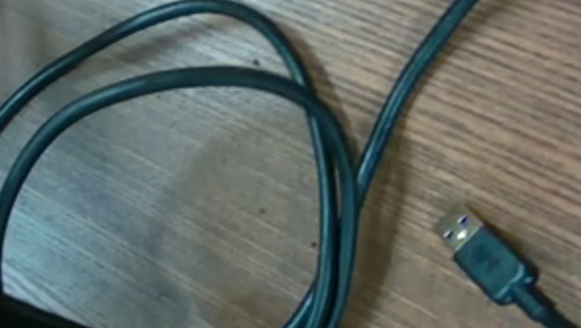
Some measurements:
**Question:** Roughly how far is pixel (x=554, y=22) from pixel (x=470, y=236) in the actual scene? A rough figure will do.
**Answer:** 6 centimetres

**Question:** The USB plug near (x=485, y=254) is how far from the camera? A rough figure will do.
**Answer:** 20 centimetres

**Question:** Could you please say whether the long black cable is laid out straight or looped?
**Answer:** Looped loosely

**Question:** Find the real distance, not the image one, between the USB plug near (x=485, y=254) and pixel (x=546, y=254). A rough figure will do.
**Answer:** 2 centimetres

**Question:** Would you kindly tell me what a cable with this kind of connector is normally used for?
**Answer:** It is normally used to carry data or power between electronic devices.

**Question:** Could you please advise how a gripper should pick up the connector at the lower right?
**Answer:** Grip it gently by the sides of its black plastic housing, keeping clear of the metal tip.

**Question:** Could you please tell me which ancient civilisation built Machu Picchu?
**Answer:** The Inca

